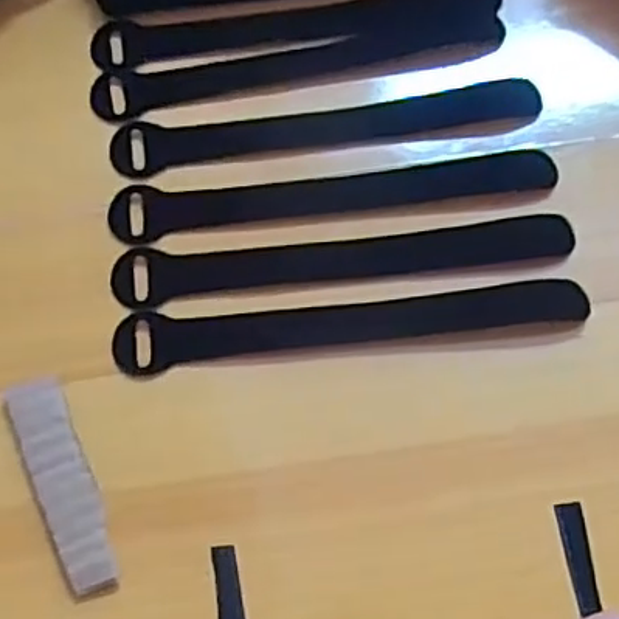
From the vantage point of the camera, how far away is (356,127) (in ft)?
1.37

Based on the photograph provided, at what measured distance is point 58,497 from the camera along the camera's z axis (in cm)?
33.9

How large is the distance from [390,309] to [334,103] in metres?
0.11

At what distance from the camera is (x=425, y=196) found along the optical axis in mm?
403

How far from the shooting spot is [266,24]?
17.07 inches

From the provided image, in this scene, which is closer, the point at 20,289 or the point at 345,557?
the point at 345,557

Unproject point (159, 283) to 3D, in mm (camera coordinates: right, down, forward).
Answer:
(-64, -11, 377)

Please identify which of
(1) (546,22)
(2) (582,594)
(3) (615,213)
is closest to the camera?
(2) (582,594)

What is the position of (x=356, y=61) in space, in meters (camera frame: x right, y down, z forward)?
(0.023, -0.121, 0.426)

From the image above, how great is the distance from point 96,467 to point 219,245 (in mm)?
110

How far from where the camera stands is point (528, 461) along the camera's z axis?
346 millimetres

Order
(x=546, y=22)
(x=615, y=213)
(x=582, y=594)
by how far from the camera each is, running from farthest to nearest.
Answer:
(x=546, y=22) > (x=615, y=213) > (x=582, y=594)

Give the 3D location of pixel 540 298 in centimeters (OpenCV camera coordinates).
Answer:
(10.0, -0.5, 37.4)

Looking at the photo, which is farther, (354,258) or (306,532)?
(354,258)

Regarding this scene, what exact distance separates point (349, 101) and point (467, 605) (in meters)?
0.23

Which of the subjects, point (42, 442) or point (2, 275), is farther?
point (2, 275)

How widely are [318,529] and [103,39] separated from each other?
25.2 centimetres

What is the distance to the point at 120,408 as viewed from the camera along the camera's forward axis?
0.35 metres

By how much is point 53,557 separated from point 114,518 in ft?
0.09

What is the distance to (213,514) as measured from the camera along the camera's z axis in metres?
0.34

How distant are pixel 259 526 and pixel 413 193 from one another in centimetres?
16.7

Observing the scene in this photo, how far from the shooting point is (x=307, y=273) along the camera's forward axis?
1.279 feet

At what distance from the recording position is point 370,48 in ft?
1.40
